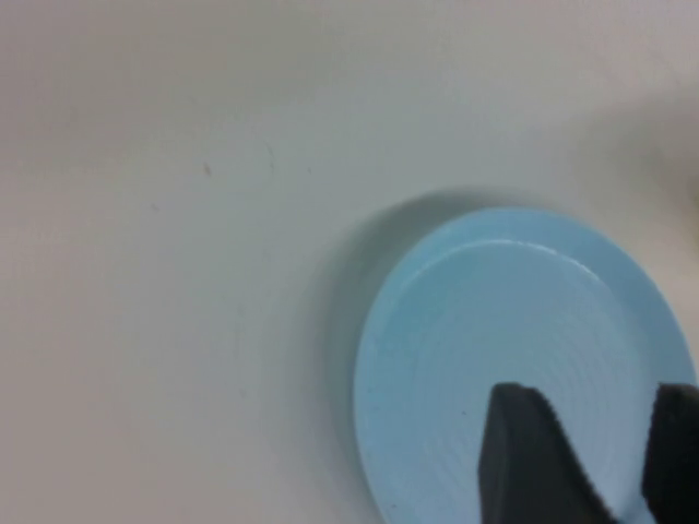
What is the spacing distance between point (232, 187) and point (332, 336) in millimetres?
85

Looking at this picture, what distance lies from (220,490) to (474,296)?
148 millimetres

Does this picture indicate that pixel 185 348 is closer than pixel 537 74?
Yes

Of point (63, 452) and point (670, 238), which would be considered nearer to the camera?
point (63, 452)

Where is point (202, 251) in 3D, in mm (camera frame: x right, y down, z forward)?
(-67, -8, 298)

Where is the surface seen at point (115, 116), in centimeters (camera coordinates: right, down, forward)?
(-10.9, -7.0, 30.9)

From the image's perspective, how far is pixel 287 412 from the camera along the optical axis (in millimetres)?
284

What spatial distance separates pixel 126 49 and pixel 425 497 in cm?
25.1

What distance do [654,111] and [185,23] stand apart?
11.23 inches

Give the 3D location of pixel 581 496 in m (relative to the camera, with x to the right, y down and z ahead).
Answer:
(0.027, 0.027, 0.078)

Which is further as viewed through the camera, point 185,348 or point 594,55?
point 594,55

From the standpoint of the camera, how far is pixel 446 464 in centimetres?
29.3

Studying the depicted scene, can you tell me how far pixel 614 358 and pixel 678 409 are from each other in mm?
244

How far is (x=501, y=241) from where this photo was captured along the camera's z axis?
340 mm

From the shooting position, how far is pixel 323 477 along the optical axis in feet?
0.915

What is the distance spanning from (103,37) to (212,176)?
8.7cm

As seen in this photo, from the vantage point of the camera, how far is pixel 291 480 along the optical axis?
27.4 cm

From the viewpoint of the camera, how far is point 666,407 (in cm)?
11.5

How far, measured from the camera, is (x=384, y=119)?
14.05 inches

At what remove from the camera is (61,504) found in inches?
9.60

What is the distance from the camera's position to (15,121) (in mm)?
294
